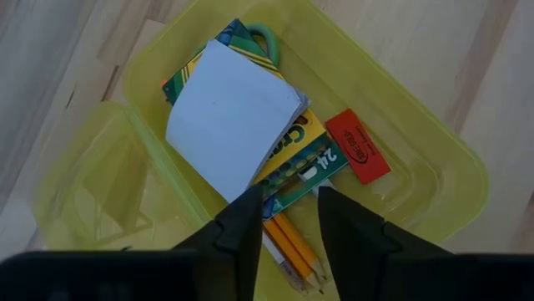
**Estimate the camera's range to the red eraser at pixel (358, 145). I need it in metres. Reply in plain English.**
The red eraser at pixel (358, 145) lies at roughly 0.179 m from the camera.

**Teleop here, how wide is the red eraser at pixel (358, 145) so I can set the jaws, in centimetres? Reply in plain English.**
Edge to edge, the red eraser at pixel (358, 145) spans 2.0 cm.

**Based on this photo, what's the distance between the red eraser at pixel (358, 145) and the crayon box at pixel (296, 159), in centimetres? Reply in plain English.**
The direct distance between the red eraser at pixel (358, 145) and the crayon box at pixel (296, 159) works out to 4.5 cm.

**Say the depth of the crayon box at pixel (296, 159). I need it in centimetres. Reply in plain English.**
The crayon box at pixel (296, 159) has a depth from the camera of 16.7 cm.

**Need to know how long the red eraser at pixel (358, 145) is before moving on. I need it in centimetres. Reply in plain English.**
In the real world, the longest dimension of the red eraser at pixel (358, 145) is about 5.0 cm.

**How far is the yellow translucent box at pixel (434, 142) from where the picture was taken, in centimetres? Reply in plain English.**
The distance between the lens and the yellow translucent box at pixel (434, 142) is 18.8 cm.

